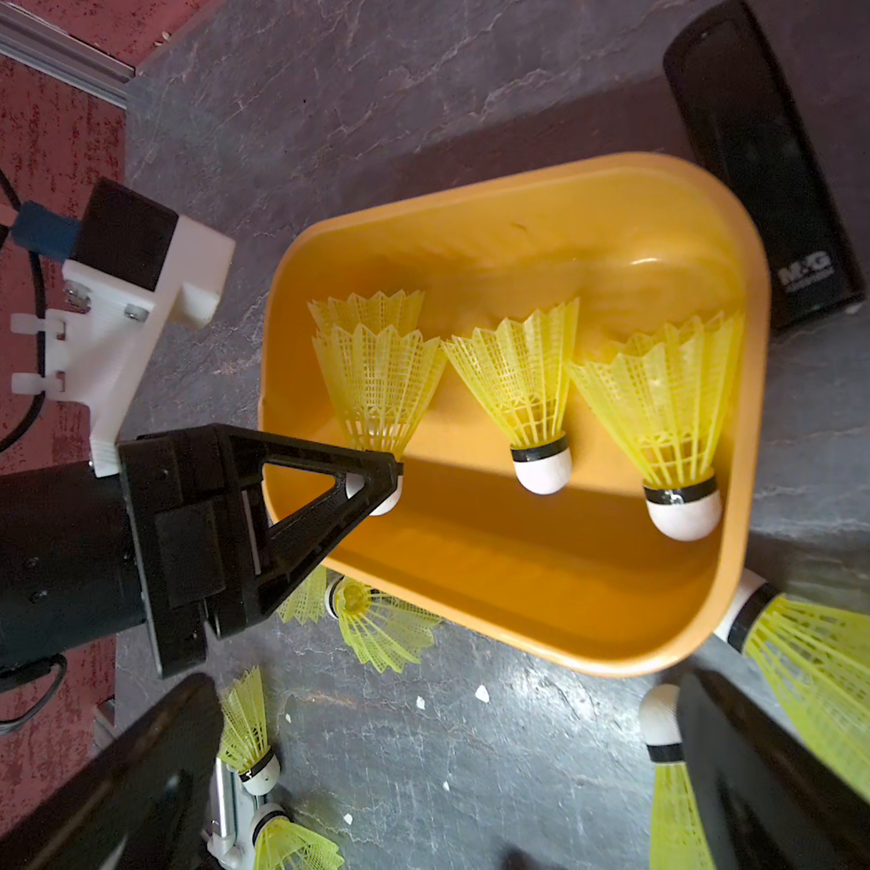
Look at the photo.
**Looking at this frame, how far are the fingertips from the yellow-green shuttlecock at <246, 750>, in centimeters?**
Around 36.2 cm, I'd say.

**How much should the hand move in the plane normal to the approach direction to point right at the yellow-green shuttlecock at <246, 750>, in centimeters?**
Go 15.4 cm to the left and 28.3 cm down.

